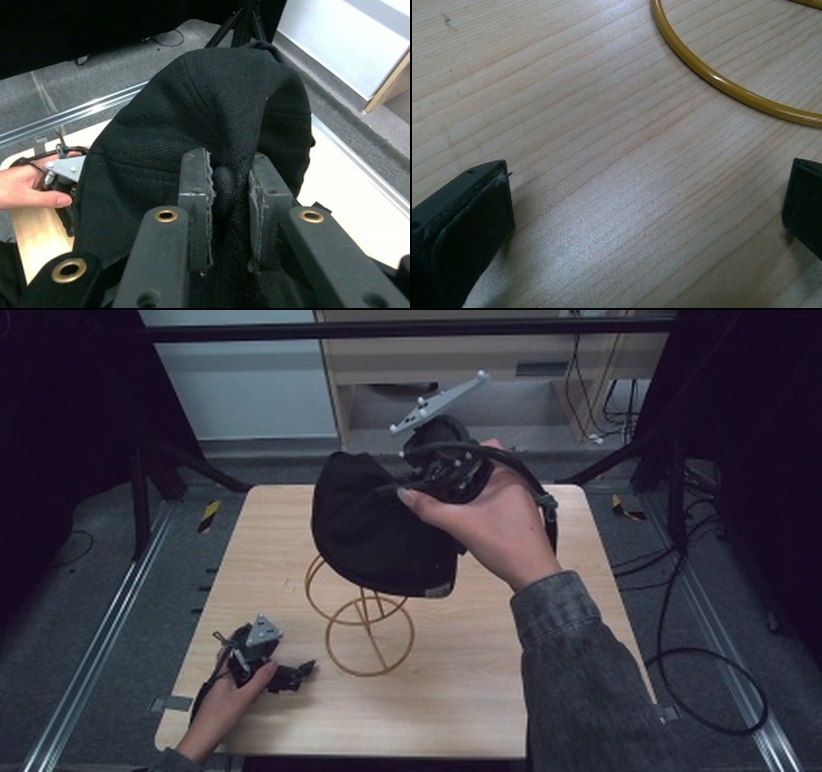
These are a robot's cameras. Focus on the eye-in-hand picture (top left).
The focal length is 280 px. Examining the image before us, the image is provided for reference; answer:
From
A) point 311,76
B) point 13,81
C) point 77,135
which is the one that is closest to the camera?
point 77,135

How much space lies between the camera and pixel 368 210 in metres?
0.508

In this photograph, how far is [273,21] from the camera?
1470 millimetres

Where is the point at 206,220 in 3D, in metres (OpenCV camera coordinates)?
(0.000, 0.019, 0.081)

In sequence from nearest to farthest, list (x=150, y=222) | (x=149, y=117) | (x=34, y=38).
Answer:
1. (x=150, y=222)
2. (x=149, y=117)
3. (x=34, y=38)

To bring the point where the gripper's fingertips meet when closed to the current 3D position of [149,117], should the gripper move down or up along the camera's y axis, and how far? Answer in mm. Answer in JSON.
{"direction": "up", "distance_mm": 27}

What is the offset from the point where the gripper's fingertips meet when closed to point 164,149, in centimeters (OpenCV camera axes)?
(-2.7, -0.9, 3.1)

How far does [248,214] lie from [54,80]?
5.457 ft

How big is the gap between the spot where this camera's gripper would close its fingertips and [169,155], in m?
0.039

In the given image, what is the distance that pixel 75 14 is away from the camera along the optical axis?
1259 mm

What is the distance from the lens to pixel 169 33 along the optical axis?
1.799 m

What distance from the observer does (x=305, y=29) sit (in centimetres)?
159.2

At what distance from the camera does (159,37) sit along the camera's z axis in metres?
1.772

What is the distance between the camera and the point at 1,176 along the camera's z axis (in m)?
0.376

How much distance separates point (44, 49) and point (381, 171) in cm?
168.3

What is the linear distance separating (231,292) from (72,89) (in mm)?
1580

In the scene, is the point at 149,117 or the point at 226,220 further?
the point at 149,117

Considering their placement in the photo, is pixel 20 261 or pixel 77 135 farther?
pixel 77 135

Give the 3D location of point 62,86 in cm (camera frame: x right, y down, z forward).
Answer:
(-76.0, -35.7, 145.7)

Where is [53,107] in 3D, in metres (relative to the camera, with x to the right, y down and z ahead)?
(-0.759, -0.234, 1.370)

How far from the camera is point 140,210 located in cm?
15.4

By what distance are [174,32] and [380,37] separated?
1.162 meters

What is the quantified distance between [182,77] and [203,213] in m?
0.084

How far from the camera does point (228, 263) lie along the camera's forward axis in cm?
9.5

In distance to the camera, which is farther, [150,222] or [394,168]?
[394,168]

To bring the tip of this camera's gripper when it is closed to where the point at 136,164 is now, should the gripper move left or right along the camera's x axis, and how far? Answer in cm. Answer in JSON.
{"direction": "left", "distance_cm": 4.5}

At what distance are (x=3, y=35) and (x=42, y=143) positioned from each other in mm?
938
